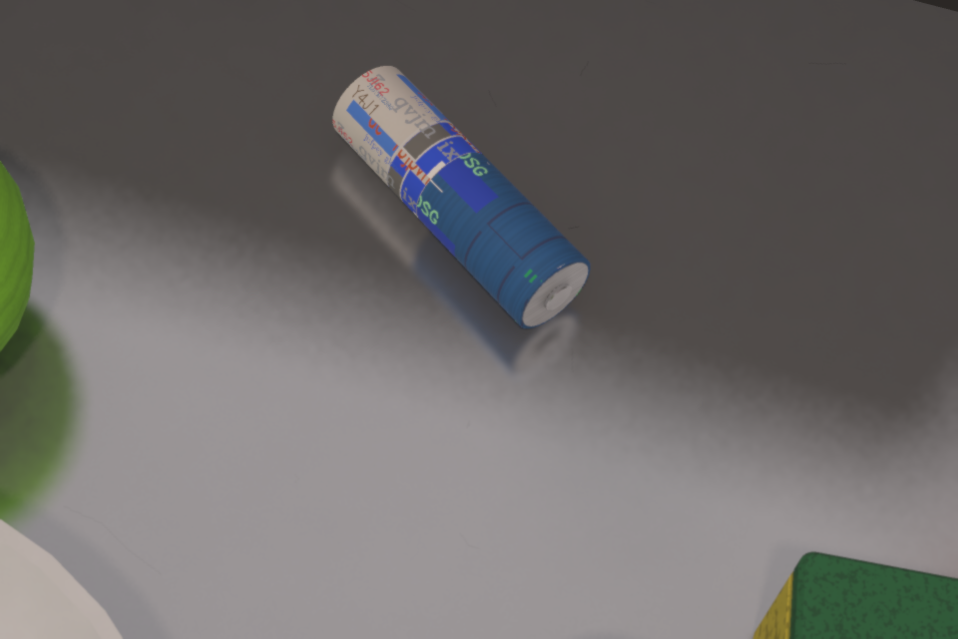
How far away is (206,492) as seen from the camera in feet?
0.995

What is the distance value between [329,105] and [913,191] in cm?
14.6

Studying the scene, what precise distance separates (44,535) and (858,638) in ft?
0.524

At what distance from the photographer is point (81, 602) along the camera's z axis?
0.251 metres

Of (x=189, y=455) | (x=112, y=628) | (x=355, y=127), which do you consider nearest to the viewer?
(x=112, y=628)

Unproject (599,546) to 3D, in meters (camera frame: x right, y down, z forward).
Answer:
(0.025, 0.047, 0.303)

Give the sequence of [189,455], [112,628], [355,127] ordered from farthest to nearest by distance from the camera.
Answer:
[355,127]
[189,455]
[112,628]

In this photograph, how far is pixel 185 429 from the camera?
12.24 inches

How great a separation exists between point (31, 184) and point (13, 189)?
51 millimetres

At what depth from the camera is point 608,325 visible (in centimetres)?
33.4

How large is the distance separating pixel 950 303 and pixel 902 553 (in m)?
0.068

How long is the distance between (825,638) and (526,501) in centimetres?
7.5

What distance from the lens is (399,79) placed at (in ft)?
1.128

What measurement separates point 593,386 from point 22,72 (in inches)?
6.39

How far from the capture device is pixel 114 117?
1.169ft

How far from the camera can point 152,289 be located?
330mm

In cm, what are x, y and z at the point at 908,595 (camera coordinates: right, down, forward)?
(7.6, 4.9, 26.0)

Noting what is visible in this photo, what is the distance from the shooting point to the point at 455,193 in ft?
1.071

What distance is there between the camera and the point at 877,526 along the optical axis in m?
0.311

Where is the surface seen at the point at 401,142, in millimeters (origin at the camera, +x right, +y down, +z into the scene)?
(-18, -40, 334)

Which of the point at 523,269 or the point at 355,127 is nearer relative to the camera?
the point at 523,269

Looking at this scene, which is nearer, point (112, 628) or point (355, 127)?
point (112, 628)

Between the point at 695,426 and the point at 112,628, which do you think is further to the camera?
the point at 695,426
